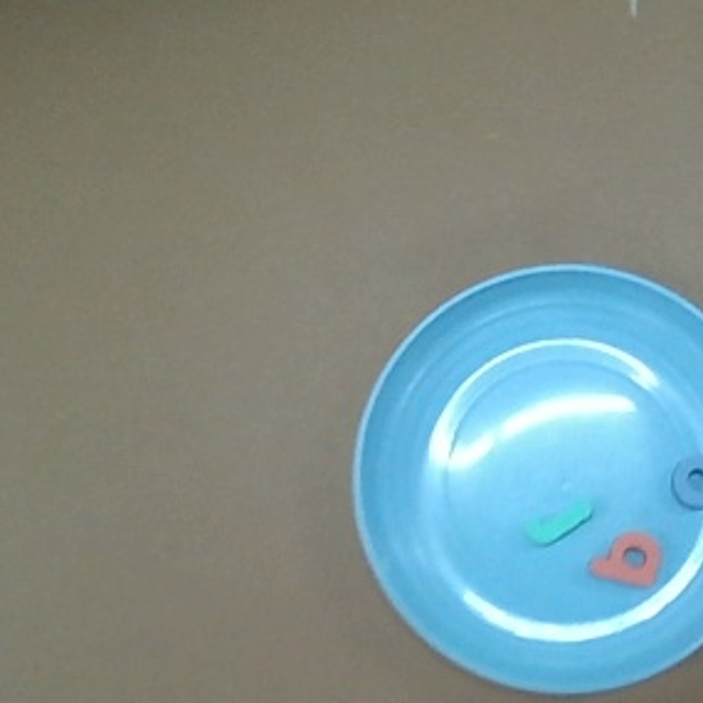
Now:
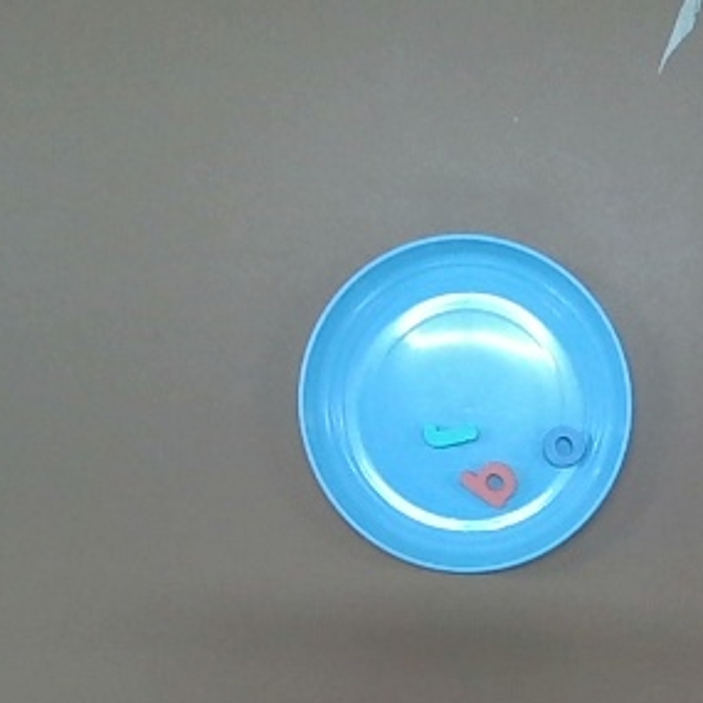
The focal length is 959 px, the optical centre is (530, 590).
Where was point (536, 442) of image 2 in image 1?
[664, 490]
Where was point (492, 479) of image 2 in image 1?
[629, 555]
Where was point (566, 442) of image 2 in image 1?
[699, 475]
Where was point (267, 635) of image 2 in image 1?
out of view
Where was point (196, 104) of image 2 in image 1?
[126, 270]
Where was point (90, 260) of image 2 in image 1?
[68, 492]
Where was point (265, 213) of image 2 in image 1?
[246, 357]
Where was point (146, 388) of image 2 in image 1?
[183, 612]
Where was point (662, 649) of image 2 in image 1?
out of view
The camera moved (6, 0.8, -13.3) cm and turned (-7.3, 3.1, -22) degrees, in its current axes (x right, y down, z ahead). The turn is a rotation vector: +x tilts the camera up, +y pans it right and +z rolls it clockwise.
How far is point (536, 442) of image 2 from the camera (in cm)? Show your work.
Same point in image 1: (664, 490)
Lens distortion: small
Without the rotation = (664, 490) rotated by (7.3, -3.1, 22) degrees = (666, 417)
Parallax in x = 666 − 536 = 130 px
Pixels from centre = 666 − 530 = 136 px
Depth = (focal length × move right − pixels from centre × move ahead) / parallax = (959 × 6 − 136 × (-13.3)) / 130 = (5754 − (-1808.8)) / 130 = 7562.8 / 130 = 58.2 cm
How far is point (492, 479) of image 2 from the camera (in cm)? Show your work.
Same point in image 1: (629, 555)
Lens distortion: small
Without the rotation = (629, 555) rotated by (7.3, -3.1, 22) degrees = (608, 465)
Parallax in x = 608 − 492 = 116 px
Pixels from centre = 608 − 530 = 78 px
Depth = (focal length × move right − pixels from centre × move ahead) / parallax = (959 × 6 − 78 × (-13.3)) / 116 = (5754 − (-1037.4)) / 116 = 6791.4 / 116 = 58.5 cm
